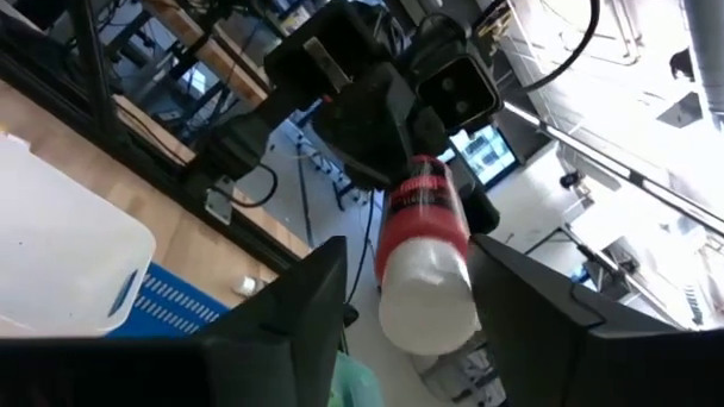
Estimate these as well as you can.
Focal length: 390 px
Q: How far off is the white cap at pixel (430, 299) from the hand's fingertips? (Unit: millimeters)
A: Approximately 12 millimeters
